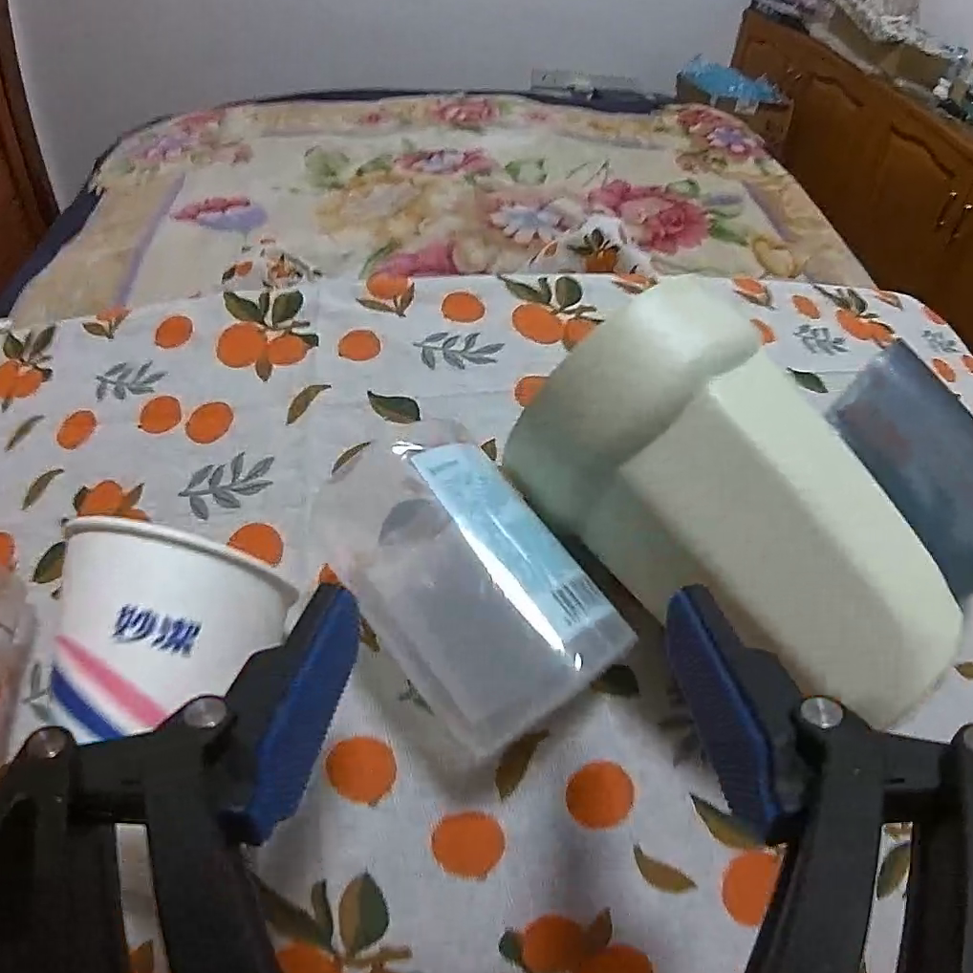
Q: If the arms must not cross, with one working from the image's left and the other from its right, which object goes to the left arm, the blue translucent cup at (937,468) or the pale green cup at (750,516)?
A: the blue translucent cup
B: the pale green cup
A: B
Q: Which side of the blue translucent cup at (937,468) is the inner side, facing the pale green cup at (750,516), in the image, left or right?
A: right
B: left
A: B
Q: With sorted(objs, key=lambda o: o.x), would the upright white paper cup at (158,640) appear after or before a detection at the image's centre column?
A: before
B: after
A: A
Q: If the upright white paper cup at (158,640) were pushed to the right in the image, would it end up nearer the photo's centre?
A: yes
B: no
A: A
